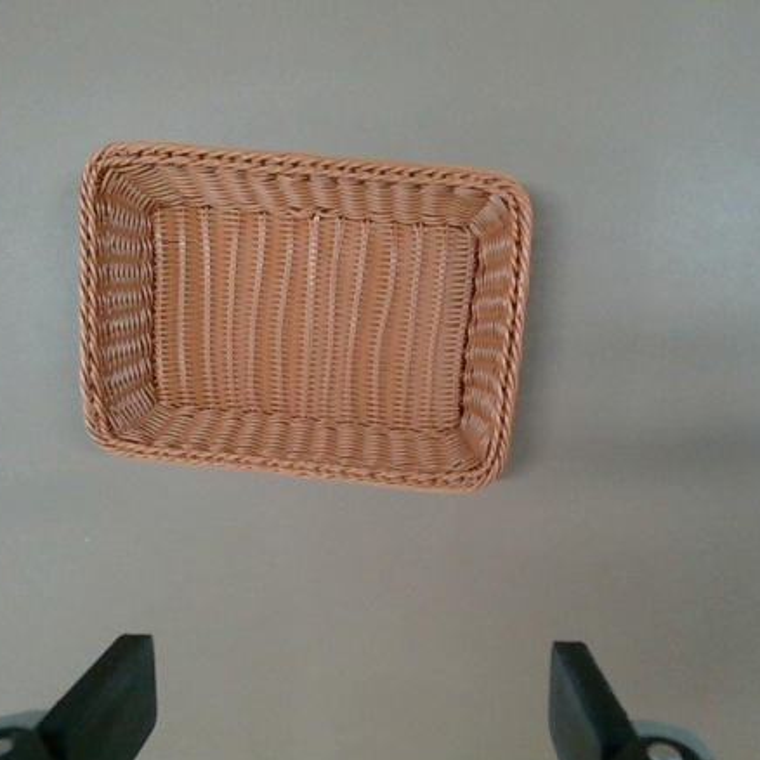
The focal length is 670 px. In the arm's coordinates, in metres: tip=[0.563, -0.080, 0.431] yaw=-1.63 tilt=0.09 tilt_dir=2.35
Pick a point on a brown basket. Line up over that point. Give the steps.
Brown basket: at (295, 313)
Going straight down, the gripper lands at: (414, 418)
Error right in the picture ~ -0.100 m
Error up in the picture ~ 0.093 m
Picture right, in the arm's axes = (cos(yaw), sin(yaw)) = (cos(-1.63), sin(-1.63)) = (-0.059, -0.998)
Picture up, in the arm's axes = (-sin(yaw), cos(yaw)) = (0.998, -0.059)
Move = error right * picture right + error up * picture up = -0.100 * (-0.059, -0.998) + 0.093 * (0.998, -0.059) = (0.099, 0.094) m
Goal = tip + move = (0.563, -0.080) + (0.099, 0.094) = (0.662, 0.014) m
Length of the move = sqrt(0.099**2 + 0.094**2) = 0.137 m
Lined up before moving (within 0.02 m)? 0.137 >= 0.02, so no
